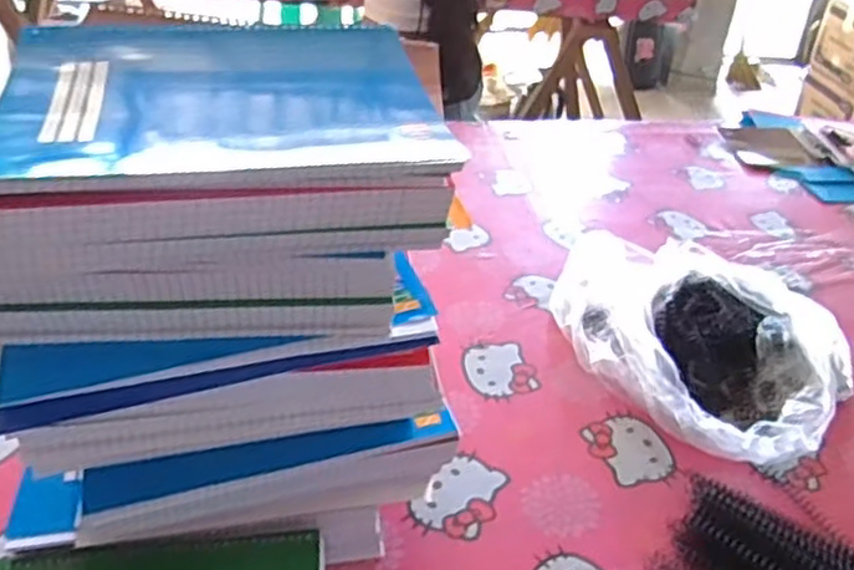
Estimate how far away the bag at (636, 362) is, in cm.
84.9
